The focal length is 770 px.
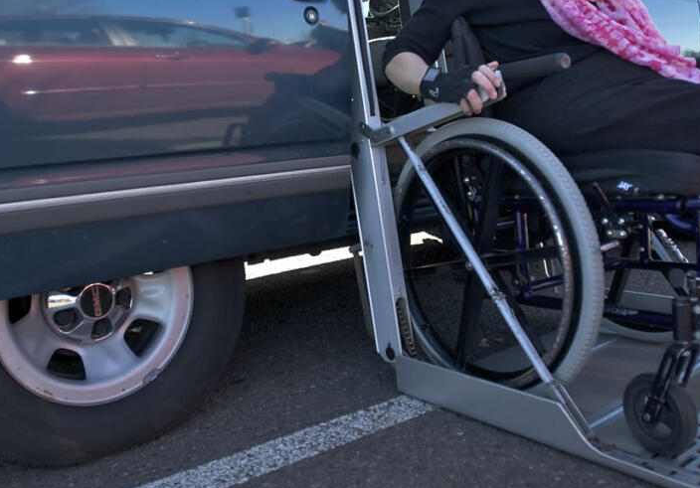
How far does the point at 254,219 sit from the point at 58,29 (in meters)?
0.63

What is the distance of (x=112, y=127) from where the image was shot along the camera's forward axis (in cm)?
178

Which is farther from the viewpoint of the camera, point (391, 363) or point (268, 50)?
point (391, 363)

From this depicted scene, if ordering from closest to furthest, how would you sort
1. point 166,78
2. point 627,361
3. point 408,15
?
point 166,78, point 627,361, point 408,15

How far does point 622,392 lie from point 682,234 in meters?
0.74

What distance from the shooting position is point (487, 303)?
2.98 m

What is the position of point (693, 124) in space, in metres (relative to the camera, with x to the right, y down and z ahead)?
(0.79, -0.28, 1.69)

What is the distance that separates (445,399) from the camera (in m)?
2.05

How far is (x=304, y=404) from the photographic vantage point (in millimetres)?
2256

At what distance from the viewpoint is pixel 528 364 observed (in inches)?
84.1

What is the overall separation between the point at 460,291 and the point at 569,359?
141 cm

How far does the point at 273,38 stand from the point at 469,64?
1.71 feet

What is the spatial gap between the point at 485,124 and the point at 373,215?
1.37 ft

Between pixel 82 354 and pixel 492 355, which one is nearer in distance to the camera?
pixel 82 354

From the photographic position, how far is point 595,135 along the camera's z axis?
6.03 ft

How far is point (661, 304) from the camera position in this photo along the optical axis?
98.2 inches

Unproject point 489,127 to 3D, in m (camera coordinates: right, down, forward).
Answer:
(0.36, -0.30, 1.91)

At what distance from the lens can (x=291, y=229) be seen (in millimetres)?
2084

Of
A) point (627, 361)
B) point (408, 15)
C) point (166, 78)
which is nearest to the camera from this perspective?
point (166, 78)

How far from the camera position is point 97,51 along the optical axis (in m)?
1.73

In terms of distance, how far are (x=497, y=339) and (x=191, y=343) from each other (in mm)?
1055

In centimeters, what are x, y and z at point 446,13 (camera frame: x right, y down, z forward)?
(27, -64, 209)

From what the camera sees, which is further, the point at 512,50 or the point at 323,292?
the point at 323,292
